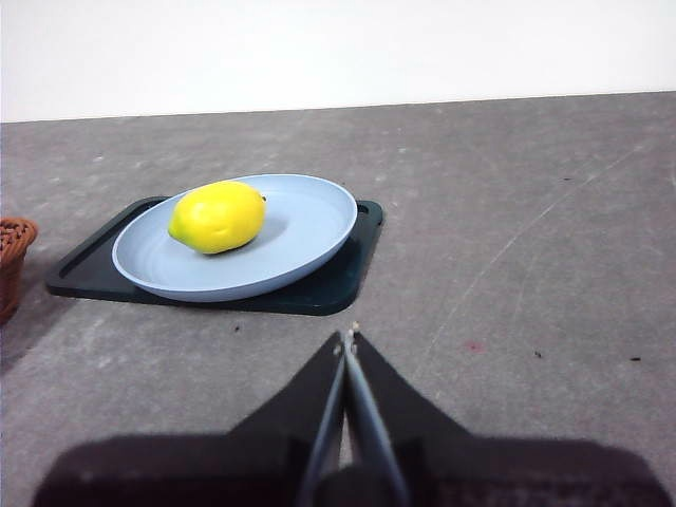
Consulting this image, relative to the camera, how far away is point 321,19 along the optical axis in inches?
27.19

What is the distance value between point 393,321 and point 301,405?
0.767ft

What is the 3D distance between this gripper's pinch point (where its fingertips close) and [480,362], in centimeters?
17.9

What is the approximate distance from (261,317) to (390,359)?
0.101m

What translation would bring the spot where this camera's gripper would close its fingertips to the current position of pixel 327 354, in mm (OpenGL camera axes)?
(-5, 6, 11)

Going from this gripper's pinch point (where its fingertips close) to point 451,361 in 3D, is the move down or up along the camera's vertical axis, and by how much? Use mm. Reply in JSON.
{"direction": "down", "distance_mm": 36}

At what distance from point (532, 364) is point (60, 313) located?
33.7cm

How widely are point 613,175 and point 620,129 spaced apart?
138 millimetres

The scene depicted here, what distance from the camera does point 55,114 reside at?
33.19 inches

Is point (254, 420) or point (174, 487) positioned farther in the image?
point (254, 420)

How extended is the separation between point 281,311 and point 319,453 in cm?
25.7

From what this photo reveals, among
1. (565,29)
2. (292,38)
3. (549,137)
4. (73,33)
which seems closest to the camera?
(549,137)

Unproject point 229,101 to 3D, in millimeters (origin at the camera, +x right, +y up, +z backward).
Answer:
(-191, 246, -781)

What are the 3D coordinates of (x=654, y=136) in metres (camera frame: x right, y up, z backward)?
(0.341, 0.128, -0.530)

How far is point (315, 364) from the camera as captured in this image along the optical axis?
0.107 meters

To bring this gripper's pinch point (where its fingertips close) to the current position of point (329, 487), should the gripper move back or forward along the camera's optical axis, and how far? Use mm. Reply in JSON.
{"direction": "back", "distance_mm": 27}

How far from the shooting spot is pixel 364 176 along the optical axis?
523 mm

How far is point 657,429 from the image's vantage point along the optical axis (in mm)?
233

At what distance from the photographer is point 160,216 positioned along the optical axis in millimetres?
426

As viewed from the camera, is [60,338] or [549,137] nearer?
[60,338]

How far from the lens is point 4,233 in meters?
0.358

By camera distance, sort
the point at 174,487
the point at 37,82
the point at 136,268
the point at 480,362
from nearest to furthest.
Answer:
1. the point at 174,487
2. the point at 480,362
3. the point at 136,268
4. the point at 37,82

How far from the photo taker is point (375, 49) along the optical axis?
0.700 metres

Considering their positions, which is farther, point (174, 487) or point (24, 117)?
point (24, 117)

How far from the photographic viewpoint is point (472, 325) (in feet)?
1.009

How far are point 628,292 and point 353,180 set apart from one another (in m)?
0.289

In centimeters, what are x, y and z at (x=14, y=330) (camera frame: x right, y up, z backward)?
(-24.4, -5.7, -35.1)
